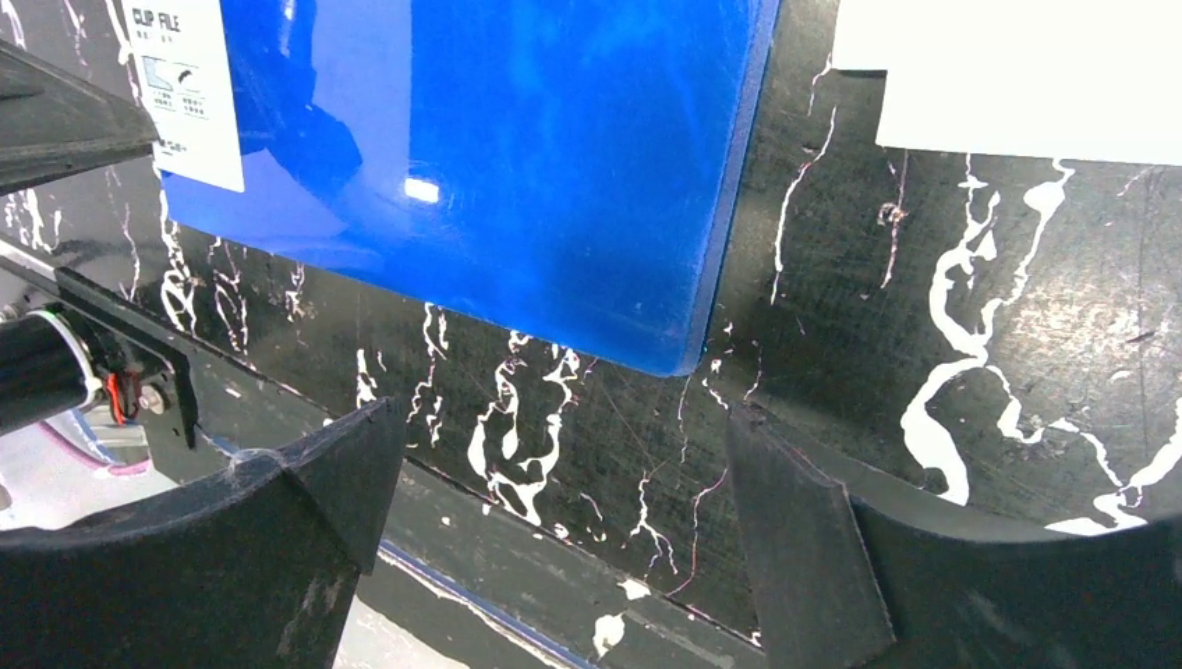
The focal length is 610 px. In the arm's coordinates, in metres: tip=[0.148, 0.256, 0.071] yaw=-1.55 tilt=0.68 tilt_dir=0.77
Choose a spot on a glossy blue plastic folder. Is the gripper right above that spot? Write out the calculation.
Glossy blue plastic folder: at (494, 145)
Spot straight below the gripper: (649, 337)
Gap right in the image ≈ -0.057 m
Gap up in the image ≈ 0.056 m
Image right, in the arm's axes = (cos(yaw), sin(yaw)) = (cos(-1.55), sin(-1.55)) = (0.021, -1.000)
Image up, in the arm's axes = (-sin(yaw), cos(yaw)) = (1.000, 0.021)
Move = gap right * image right + gap up * image up = -0.057 * (0.021, -1.000) + 0.056 * (1.000, 0.021) = (0.055, 0.058) m
Target = tip + move = (0.148, 0.256) + (0.055, 0.058) = (0.203, 0.314) m
Distance to move = sqrt(0.055^2 + 0.058^2) = 0.080 m
Lined up (within 0.02 m)? 0.080 >= 0.02, so no
